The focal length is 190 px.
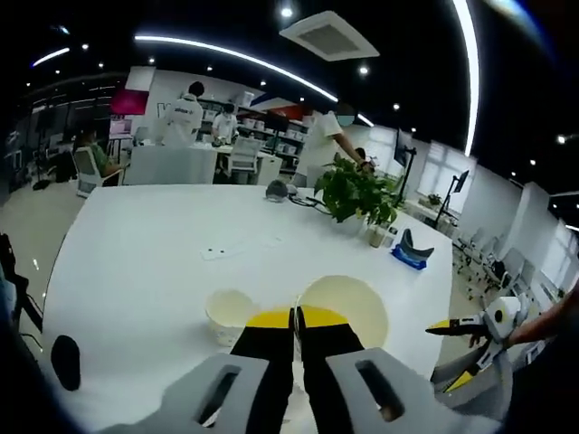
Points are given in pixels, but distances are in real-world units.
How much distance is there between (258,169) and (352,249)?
2740mm

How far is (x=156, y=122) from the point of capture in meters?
3.345

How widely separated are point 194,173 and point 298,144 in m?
5.454

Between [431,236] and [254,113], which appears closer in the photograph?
[431,236]

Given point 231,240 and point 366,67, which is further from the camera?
point 366,67

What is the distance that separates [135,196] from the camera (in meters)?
0.603

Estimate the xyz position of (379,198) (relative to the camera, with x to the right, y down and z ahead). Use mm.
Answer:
(354, -75, 733)

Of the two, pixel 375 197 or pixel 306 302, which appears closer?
pixel 306 302

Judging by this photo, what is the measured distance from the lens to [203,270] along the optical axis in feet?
1.311

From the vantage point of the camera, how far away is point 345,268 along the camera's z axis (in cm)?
57.3

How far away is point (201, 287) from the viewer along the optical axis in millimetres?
350

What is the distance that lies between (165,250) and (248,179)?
2.973 meters

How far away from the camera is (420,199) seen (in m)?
3.669

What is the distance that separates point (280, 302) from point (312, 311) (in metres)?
0.323

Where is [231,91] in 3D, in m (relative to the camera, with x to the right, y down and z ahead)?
(-1.761, -3.502, 4.324)

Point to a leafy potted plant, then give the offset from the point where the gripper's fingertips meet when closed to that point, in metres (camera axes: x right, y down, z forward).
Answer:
[357,192], offset (0.252, -0.146, 0.590)

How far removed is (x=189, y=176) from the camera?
2.930ft

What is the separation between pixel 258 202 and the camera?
2.972 ft
